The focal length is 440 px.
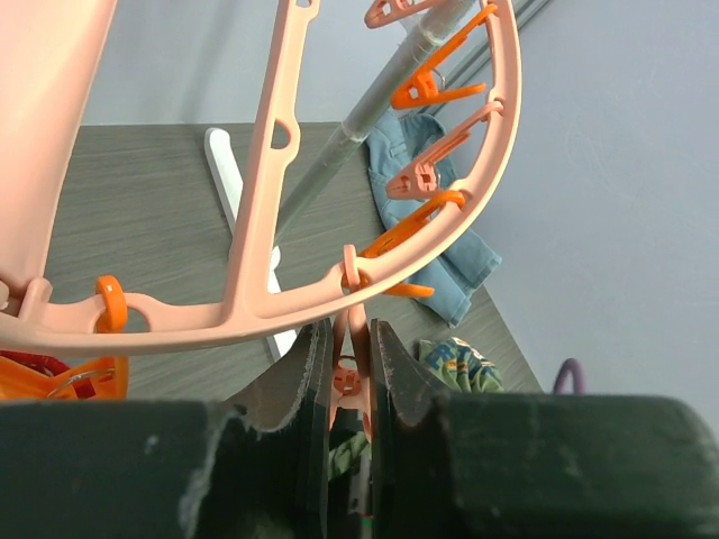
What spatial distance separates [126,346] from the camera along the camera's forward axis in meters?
0.106

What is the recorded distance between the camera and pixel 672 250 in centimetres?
64.5

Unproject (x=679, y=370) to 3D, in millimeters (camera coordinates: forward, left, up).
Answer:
(674, -493, -152)

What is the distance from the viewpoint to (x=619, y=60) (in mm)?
639

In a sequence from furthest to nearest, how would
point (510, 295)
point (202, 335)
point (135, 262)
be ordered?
point (510, 295)
point (135, 262)
point (202, 335)

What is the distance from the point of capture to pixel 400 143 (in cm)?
79.1

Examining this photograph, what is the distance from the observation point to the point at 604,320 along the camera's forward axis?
28.84 inches

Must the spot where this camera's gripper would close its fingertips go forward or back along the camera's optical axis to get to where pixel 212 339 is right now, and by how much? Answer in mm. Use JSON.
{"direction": "back", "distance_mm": 35}

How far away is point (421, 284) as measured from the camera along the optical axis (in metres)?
0.687

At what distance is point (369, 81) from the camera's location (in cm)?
71.9

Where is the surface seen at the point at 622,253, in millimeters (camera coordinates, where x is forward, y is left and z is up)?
(692, -415, 29)

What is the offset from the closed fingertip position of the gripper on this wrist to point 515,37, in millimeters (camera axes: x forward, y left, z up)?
(63, -78, 132)

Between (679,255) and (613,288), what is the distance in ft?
0.340

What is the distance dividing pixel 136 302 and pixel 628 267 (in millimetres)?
752

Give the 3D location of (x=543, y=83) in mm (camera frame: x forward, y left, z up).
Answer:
(719, -300, 309)

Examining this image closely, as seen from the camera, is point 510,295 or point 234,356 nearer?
point 234,356

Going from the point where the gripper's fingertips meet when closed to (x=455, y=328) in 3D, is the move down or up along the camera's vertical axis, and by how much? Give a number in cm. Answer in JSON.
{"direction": "down", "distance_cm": 7.5}

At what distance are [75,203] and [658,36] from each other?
2.529ft

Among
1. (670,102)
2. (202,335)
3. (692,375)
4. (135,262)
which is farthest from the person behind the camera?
(692,375)

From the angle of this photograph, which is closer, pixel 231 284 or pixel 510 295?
pixel 231 284

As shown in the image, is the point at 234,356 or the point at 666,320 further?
the point at 666,320

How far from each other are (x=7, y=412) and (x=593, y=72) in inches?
31.61

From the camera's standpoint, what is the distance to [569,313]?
2.536ft

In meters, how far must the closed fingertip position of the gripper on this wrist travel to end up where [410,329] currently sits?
0.527

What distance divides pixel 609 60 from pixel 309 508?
2.545ft

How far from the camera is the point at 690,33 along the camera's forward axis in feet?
1.902

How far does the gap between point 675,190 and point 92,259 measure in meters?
0.758
